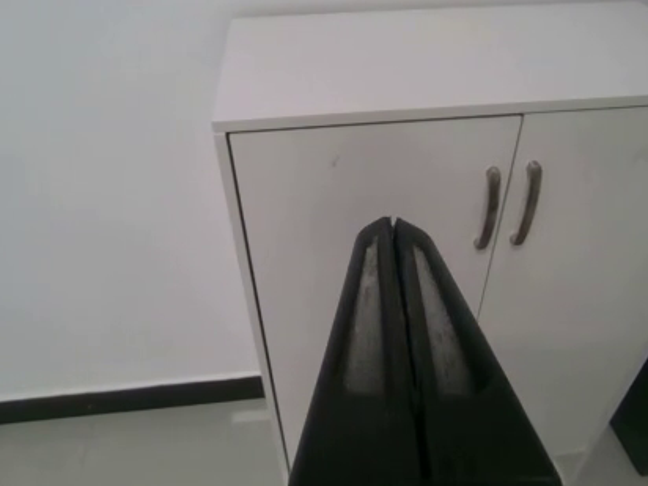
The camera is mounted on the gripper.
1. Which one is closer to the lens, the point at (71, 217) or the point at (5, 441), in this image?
the point at (71, 217)
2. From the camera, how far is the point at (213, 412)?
around 108.5 cm
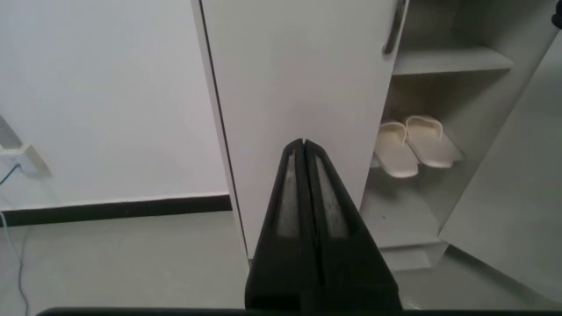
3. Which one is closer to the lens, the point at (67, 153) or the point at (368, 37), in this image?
the point at (368, 37)
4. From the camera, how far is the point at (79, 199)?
around 89.3 cm
